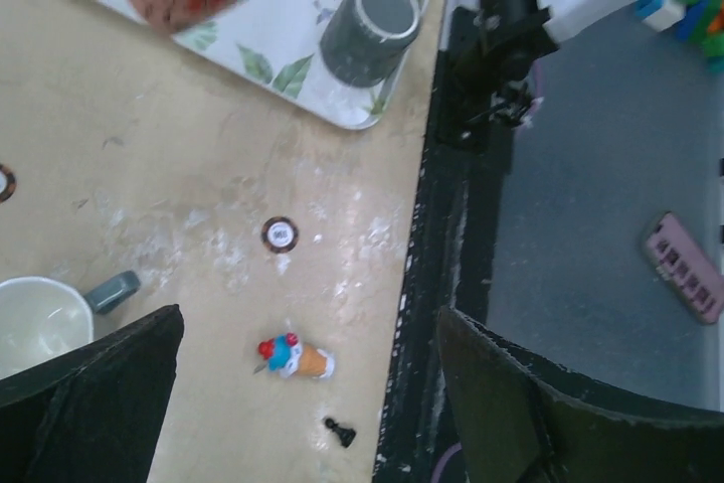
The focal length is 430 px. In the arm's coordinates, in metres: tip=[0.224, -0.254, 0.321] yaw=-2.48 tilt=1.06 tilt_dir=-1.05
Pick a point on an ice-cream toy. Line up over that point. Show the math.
Ice-cream toy: pixel (292, 356)
Spot straight below the gripper: (246, 326)
Error right in the image ≈ 0.041 m
Error up in the image ≈ -0.028 m
Image right, in the arm's axes = (cos(yaw), sin(yaw)) = (cos(-2.48), sin(-2.48)) = (-0.789, -0.614)
Image up, in the arm's axes = (-sin(yaw), cos(yaw)) = (0.614, -0.789)
Move = error right * image right + error up * image up = 0.041 * (-0.789, -0.614) + (-0.028) * (0.614, -0.789) = (-0.050, -0.003) m
Goal = tip + move = (0.224, -0.254) + (-0.050, -0.003) = (0.174, -0.257) m
Length of the move = sqrt((-0.050)^2 + (-0.003)^2) = 0.050 m
Lined up already (within 0.02 m)? 0.050 >= 0.02, so no
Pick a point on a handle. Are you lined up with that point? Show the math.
Handle: pixel (105, 297)
Spot straight below the gripper: (246, 326)
Error right in the image ≈ -0.111 m
Error up in the image ≈ 0.019 m
Image right, in the arm's axes = (cos(yaw), sin(yaw)) = (cos(-2.48), sin(-2.48)) = (-0.789, -0.614)
Image up, in the arm's axes = (-sin(yaw), cos(yaw)) = (0.614, -0.789)
Move = error right * image right + error up * image up = -0.111 * (-0.789, -0.614) + 0.019 * (0.614, -0.789) = (0.099, 0.053) m
Goal = tip + move = (0.224, -0.254) + (0.099, 0.053) = (0.323, -0.201) m
Length of the move = sqrt(0.099^2 + 0.053^2) = 0.112 m
Lined up (within 0.02 m)? 0.112 >= 0.02, so no
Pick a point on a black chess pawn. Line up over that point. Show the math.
Black chess pawn: pixel (345, 433)
Spot straight below the gripper: (246, 326)
Error right in the image ≈ 0.102 m
Error up in the image ≈ -0.106 m
Image right, in the arm's axes = (cos(yaw), sin(yaw)) = (cos(-2.48), sin(-2.48)) = (-0.789, -0.614)
Image up, in the arm's axes = (-sin(yaw), cos(yaw)) = (0.614, -0.789)
Move = error right * image right + error up * image up = 0.102 * (-0.789, -0.614) + (-0.106) * (0.614, -0.789) = (-0.146, 0.021) m
Goal = tip + move = (0.224, -0.254) + (-0.146, 0.021) = (0.078, -0.233) m
Length of the move = sqrt((-0.146)^2 + 0.021^2) = 0.148 m
Lined up already (within 0.02 m)? 0.148 >= 0.02, so no
